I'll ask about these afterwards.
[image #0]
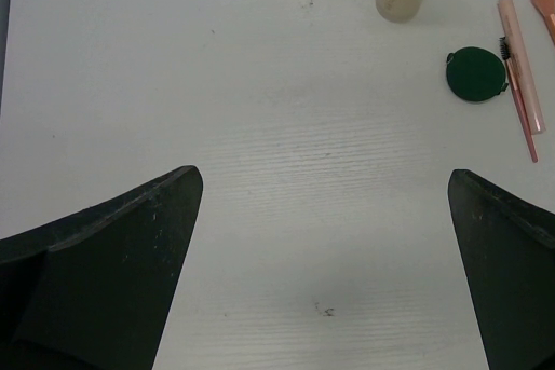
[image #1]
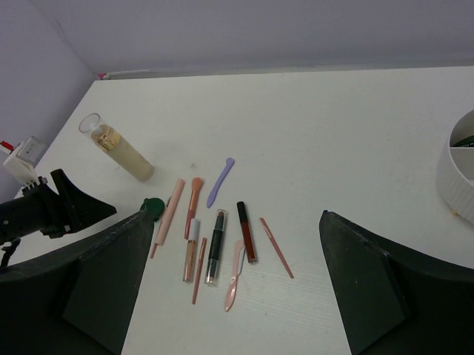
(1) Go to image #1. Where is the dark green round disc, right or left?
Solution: left
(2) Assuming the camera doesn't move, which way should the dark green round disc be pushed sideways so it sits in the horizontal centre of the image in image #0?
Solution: left
